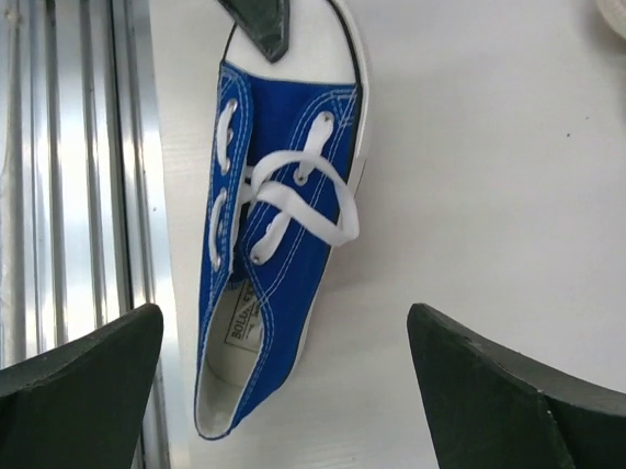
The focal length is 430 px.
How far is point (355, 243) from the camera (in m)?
0.333
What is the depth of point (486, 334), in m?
0.320
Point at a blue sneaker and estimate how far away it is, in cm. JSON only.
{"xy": [291, 143], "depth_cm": 21.9}
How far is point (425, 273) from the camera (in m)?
0.328
